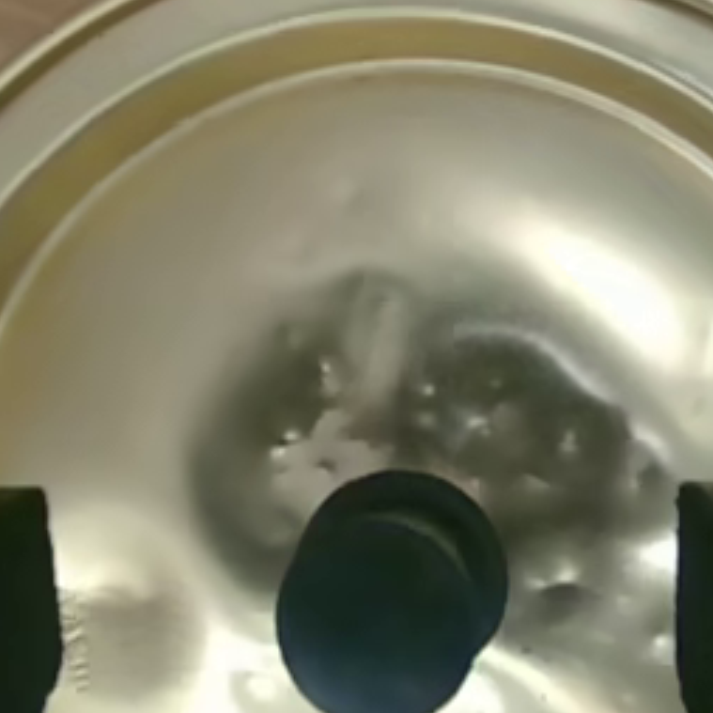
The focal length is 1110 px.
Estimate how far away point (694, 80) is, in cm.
14.5
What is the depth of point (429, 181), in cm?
14.9
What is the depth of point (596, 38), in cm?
14.5
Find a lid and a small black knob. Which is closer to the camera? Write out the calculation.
Lid: pixel (480, 209), depth ~ 14.8 cm
Small black knob: pixel (393, 590), depth ~ 12.1 cm
Comparison: 12.1 < 14.8
Closer: small black knob
